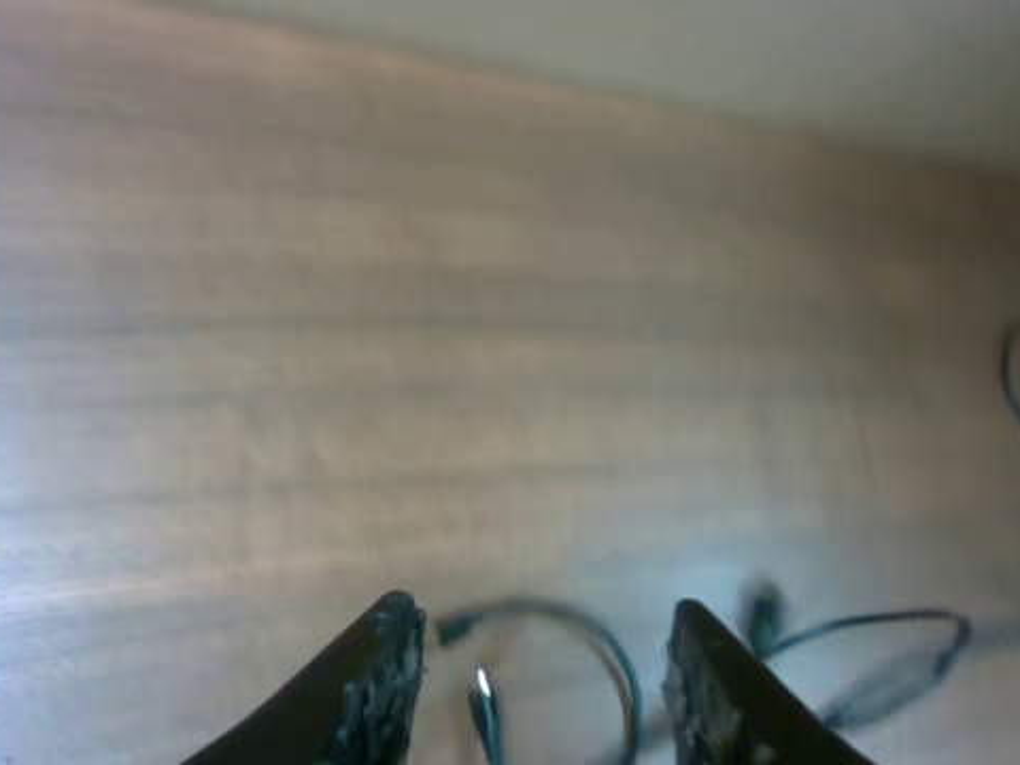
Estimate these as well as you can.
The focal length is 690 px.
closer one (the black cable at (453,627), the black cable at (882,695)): the black cable at (453,627)
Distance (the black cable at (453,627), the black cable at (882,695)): 32.9cm
